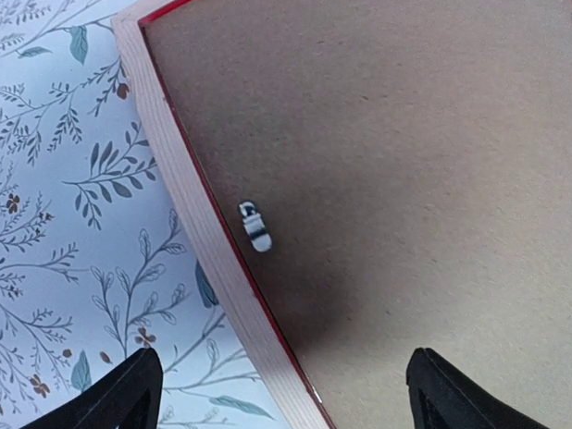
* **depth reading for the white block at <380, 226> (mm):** not in this picture
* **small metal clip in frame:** yes
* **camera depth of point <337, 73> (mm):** 133
